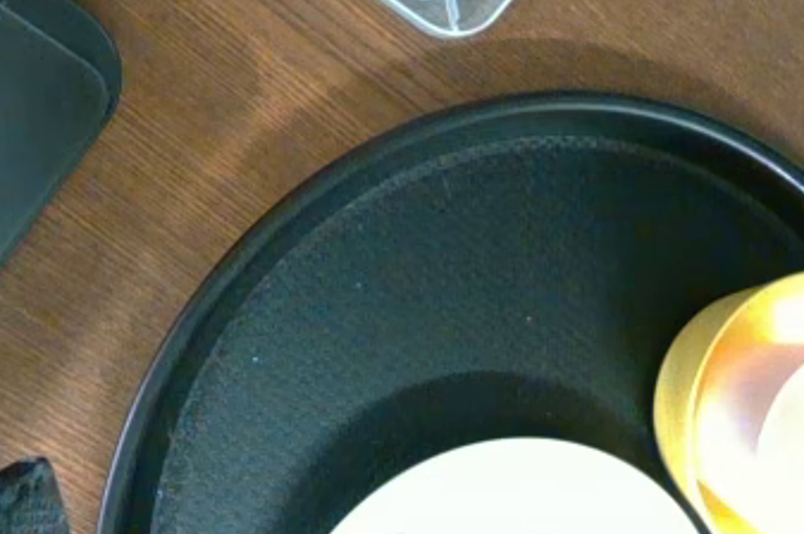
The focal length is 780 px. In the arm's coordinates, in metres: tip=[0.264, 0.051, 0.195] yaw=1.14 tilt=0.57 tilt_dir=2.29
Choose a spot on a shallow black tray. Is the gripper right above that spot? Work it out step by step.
Shallow black tray: at (452, 301)
Spot straight below the gripper: (303, 342)
Gap right in the picture: about 0.058 m
Gap up in the picture: about 0.016 m
Picture right, in the arm's axes = (cos(yaw), sin(yaw)) = (cos(1.14), sin(1.14)) = (0.418, 0.909)
Picture up, in the arm's axes = (-sin(yaw), cos(yaw)) = (-0.909, 0.418)
Move = gap right * picture right + gap up * picture up = 0.058 * (0.418, 0.909) + 0.016 * (-0.909, 0.418) = (0.010, 0.059) m
Goal = tip + move = (0.264, 0.051) + (0.010, 0.059) = (0.274, 0.110) m
Distance to move = sqrt(0.010^2 + 0.059^2) = 0.060 m
Lined up (within 0.02 m)? 0.060 >= 0.02, so no
